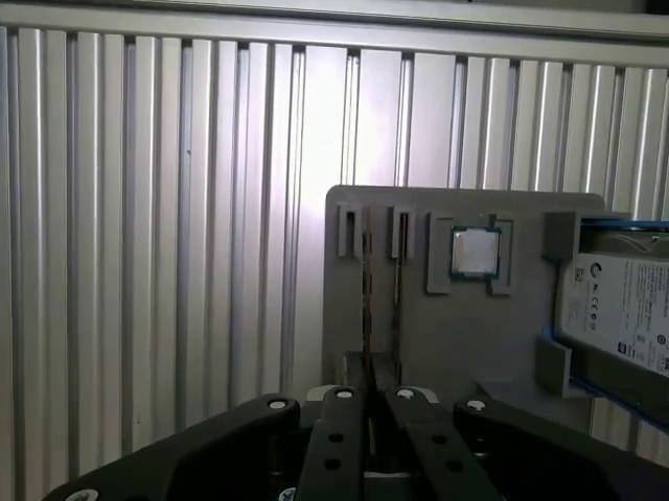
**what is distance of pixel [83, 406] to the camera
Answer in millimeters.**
307 mm

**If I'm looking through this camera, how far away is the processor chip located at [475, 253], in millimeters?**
288 mm

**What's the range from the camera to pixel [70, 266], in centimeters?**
30.0 cm

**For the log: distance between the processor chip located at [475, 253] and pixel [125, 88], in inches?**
10.7 in

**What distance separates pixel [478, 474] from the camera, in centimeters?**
7.9 cm

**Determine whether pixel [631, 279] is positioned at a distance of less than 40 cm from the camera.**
yep

